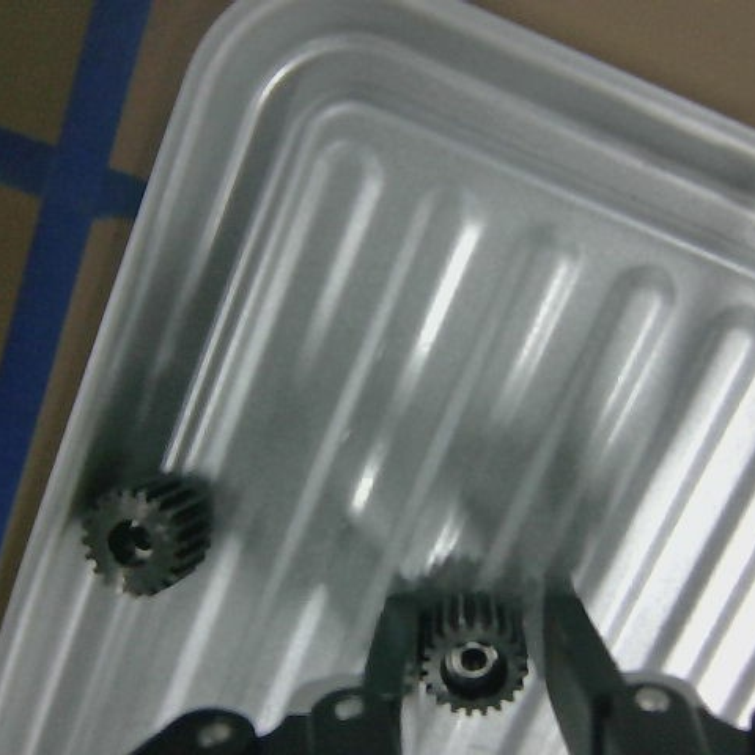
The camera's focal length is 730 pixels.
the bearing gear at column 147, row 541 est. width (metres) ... 0.024
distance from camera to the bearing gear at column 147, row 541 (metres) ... 0.141
